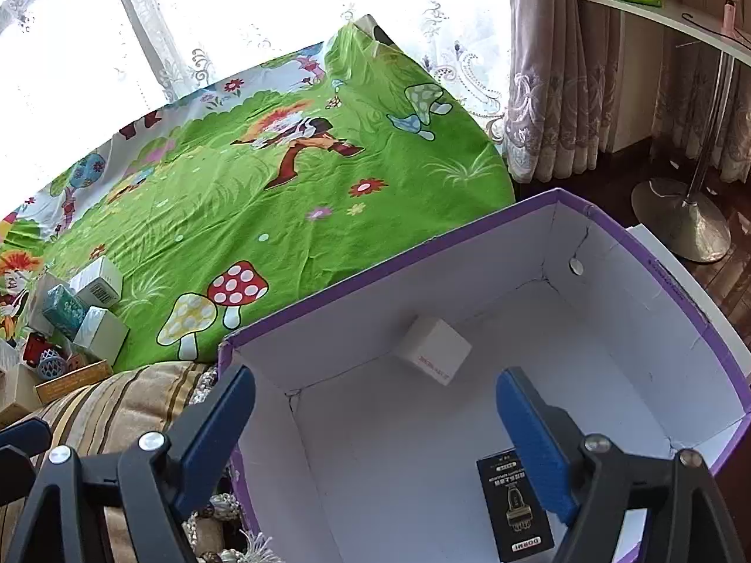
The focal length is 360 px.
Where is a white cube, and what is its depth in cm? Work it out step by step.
Pixel: (439, 347)
Edge pixels: (419, 370), (449, 325)
Span in pixels = √((449 - 419)² + (370 - 325)²) = 54 px
True span ≈ 4.1 cm
Depth = focal length · true span / span in pixels = 360 · 4.1 / 54 = 27.3 cm
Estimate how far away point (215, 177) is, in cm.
43.3
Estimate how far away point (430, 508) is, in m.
0.23
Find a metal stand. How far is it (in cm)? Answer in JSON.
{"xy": [681, 222], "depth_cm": 88.7}
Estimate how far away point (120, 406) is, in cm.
17.2
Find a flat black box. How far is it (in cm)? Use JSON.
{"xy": [515, 509], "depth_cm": 19.1}
